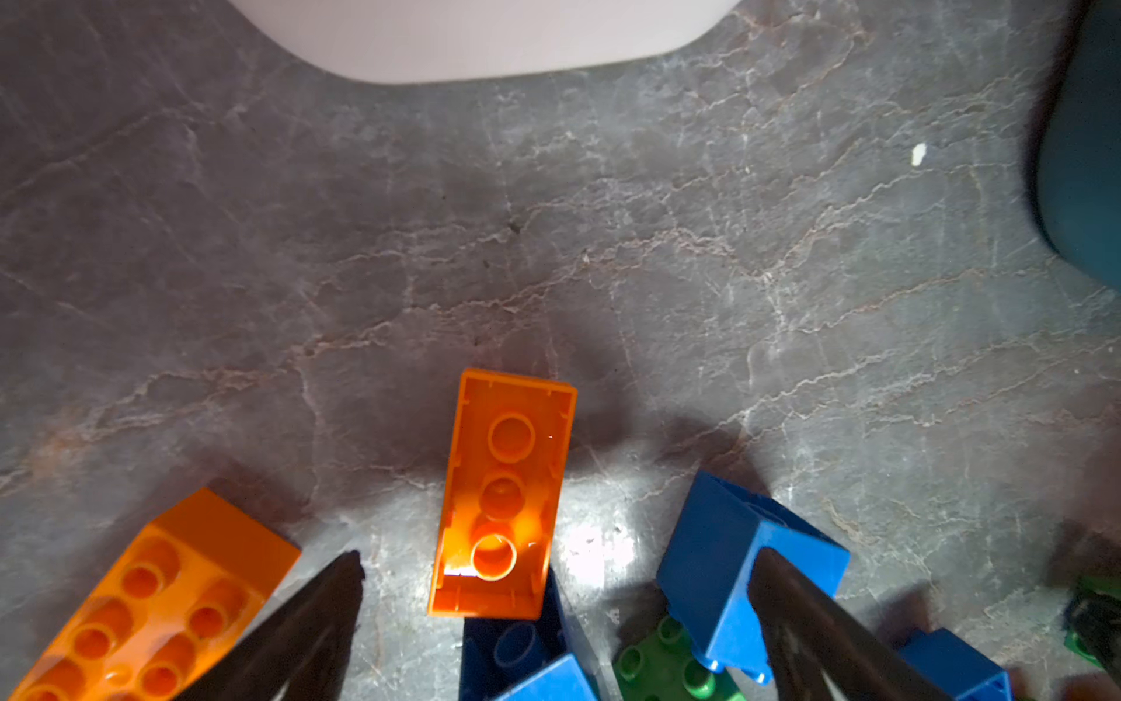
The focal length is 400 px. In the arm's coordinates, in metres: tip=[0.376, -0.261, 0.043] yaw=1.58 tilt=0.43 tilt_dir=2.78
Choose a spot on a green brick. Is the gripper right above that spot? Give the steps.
Green brick: pixel (660, 673)
Spot straight below the gripper: (541, 532)
Gap right in the image ≈ 0.038 m
Gap up in the image ≈ -0.047 m
Image right, in the arm's axes = (cos(yaw), sin(yaw)) = (cos(1.58), sin(1.58)) = (-0.009, 1.000)
Image up, in the arm's axes = (-sin(yaw), cos(yaw)) = (-1.000, -0.009)
Move = gap right * image right + gap up * image up = 0.038 * (-0.009, 1.000) + (-0.047) * (-1.000, -0.009) = (0.047, 0.038) m
New position = tip + move = (0.376, -0.261) + (0.047, 0.038) = (0.423, -0.223) m
Distance to move = sqrt(0.047^2 + 0.038^2) = 0.060 m
Lined up (within 0.02 m)? 0.060 >= 0.02, so no
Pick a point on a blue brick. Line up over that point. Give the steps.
Blue brick: pixel (733, 521)
Spot straight below the gripper: (541, 532)
Gap right in the image ≈ 0.054 m
Gap up in the image ≈ 0.003 m
Image right, in the arm's axes = (cos(yaw), sin(yaw)) = (cos(1.58), sin(1.58)) = (-0.009, 1.000)
Image up, in the arm's axes = (-sin(yaw), cos(yaw)) = (-1.000, -0.009)
Move = gap right * image right + gap up * image up = 0.054 * (-0.009, 1.000) + 0.003 * (-1.000, -0.009) = (-0.003, 0.054) m
New position = tip + move = (0.376, -0.261) + (-0.003, 0.054) = (0.373, -0.207) m
Distance to move = sqrt((-0.003)^2 + 0.054^2) = 0.054 m
Lined up before moving (within 0.02 m)? 0.054 >= 0.02, so no
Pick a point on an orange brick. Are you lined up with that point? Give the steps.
Orange brick: pixel (511, 431)
Spot straight below the gripper: (541, 532)
Gap right in the image ≈ -0.009 m
Gap up in the image ≈ 0.028 m
Image right, in the arm's axes = (cos(yaw), sin(yaw)) = (cos(1.58), sin(1.58)) = (-0.009, 1.000)
Image up, in the arm's axes = (-sin(yaw), cos(yaw)) = (-1.000, -0.009)
Move = gap right * image right + gap up * image up = -0.009 * (-0.009, 1.000) + 0.028 * (-1.000, -0.009) = (-0.028, -0.009) m
New position = tip + move = (0.376, -0.261) + (-0.028, -0.009) = (0.348, -0.270) m
Distance to move = sqrt((-0.028)^2 + (-0.009)^2) = 0.029 m
Lined up (within 0.02 m)? 0.029 >= 0.02, so no
